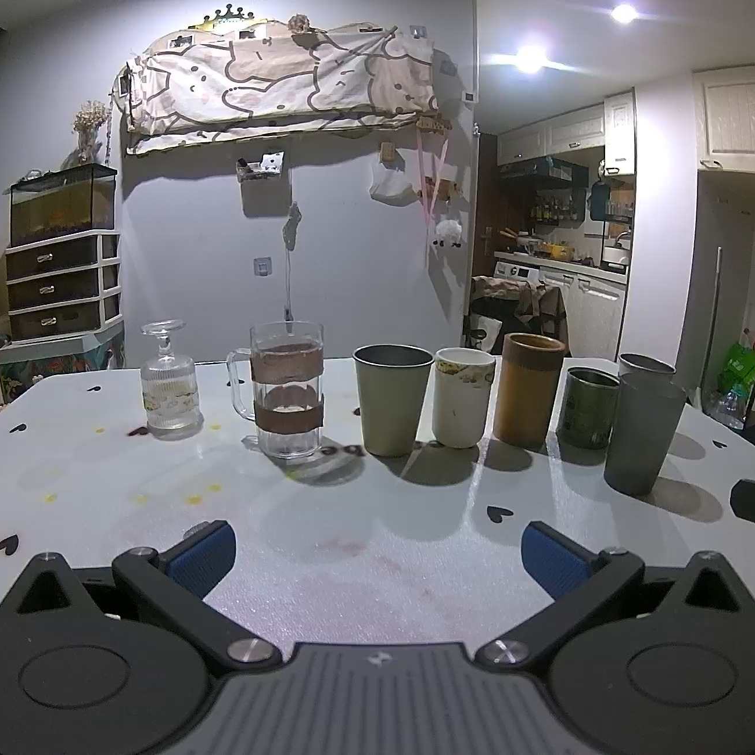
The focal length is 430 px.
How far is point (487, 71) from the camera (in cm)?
173.7
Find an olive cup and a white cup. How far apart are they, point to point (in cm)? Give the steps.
Olive cup: at (391, 401), depth ≈ 42.1 cm
White cup: at (462, 398), depth ≈ 43.9 cm
Offset in the image plane ≈ 7.3 cm
Depth offset = 43.9 - 42.1 = 1.8 cm
Total distance = √(offset in the image plane² + depth offset²) = √(7.3² + 1.8²) = 7.5 cm
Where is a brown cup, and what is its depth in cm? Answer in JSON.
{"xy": [531, 389], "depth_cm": 45.5}
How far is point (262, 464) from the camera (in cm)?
42.4
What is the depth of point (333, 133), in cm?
108.4
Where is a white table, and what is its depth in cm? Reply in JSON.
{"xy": [89, 465], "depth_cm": 39.4}
